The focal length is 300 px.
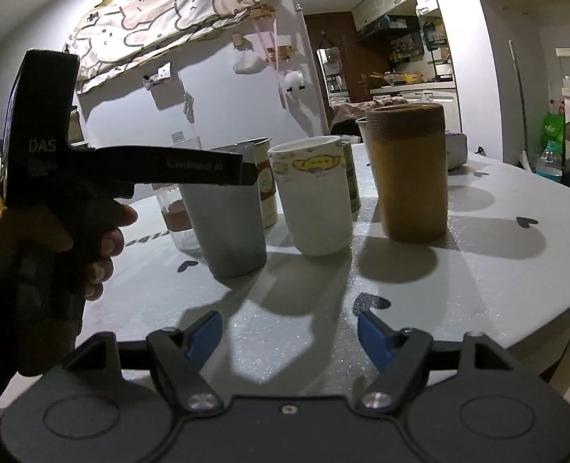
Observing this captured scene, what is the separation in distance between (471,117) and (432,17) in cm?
92.2

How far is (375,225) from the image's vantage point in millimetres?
307

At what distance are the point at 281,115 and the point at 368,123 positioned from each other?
112.0 cm

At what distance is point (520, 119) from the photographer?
124.3 cm

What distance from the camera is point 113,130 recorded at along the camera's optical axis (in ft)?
3.96

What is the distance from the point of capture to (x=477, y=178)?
36.7cm

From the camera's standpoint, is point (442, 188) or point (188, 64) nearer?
point (442, 188)

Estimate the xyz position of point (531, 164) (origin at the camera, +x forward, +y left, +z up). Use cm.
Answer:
(127.5, -144.2, 41.5)

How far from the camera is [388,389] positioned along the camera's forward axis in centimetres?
5.8

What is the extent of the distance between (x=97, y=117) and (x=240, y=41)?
0.77 m

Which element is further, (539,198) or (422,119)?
(539,198)

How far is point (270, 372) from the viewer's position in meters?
0.16

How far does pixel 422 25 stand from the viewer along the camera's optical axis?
216.9 cm

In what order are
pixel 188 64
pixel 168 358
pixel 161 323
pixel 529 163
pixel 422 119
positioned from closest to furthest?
pixel 168 358 → pixel 422 119 → pixel 161 323 → pixel 188 64 → pixel 529 163

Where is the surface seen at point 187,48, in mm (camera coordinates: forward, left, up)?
(1107, 442, 826)

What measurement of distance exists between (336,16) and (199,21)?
2.55 metres

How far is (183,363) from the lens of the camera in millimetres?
70

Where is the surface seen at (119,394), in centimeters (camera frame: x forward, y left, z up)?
(5.3, 3.8, -3.7)

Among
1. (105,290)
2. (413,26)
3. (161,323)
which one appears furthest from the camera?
(413,26)

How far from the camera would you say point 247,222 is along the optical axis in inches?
10.20

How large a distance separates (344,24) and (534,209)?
3530 millimetres

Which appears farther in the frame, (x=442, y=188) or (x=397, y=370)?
(x=442, y=188)

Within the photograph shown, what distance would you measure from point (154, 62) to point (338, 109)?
875 millimetres
